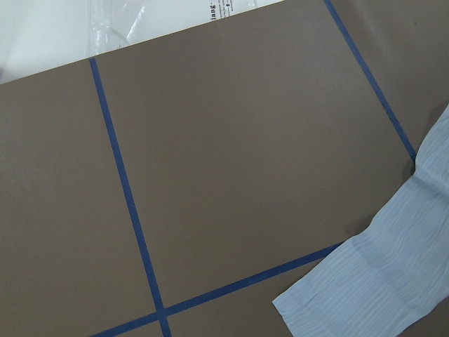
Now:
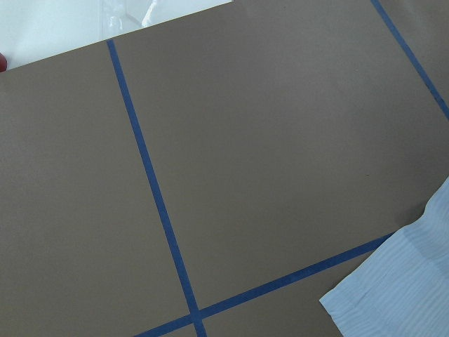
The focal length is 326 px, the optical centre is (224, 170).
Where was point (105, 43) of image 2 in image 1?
[88, 61]
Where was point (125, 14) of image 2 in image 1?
[111, 28]
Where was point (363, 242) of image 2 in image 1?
[315, 250]
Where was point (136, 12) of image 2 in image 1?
[121, 26]
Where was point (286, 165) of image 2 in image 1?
[249, 178]
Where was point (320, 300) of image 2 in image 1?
[273, 301]
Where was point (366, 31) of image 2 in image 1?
[330, 54]
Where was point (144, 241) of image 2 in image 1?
[118, 245]
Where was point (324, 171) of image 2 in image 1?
[283, 184]
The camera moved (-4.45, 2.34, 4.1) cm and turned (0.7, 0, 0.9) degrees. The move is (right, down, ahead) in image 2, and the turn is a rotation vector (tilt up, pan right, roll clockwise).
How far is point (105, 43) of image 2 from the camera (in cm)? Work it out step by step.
Match in image 1: (88, 61)
Lens distortion: small
Without the rotation = (88, 61) rotated by (-0.7, 0, -0.9) degrees = (87, 68)
Parallax in y = 68 - 43 = 25 px
Pixels from centre = 68 - 170 = -102 px
Depth = (focal length × move down - pixels from centre × move ahead) / parallax = (326 × 2.34 - (-102) × 4.1) / 25 = (762.84 - (-418.2)) / 25 = 1181.04 / 25 = 47.2 cm
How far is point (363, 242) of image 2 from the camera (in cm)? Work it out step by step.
Match in image 1: (315, 250)
Lens distortion: small
Without the rotation = (315, 250) rotated by (-0.7, 0, -0.9) degrees = (317, 253)
Parallax in x = 317 - 363 = -46 px
Pixels from centre = 317 - 224 = 93 px
Depth = (focal length × move right - pixels from centre × move ahead) / parallax = (326 × (-4.45) - 93 × 4.1) / (-46) = (-1450.7 - 381.3) / (-46) = -1832 / (-46) = 39.8 cm
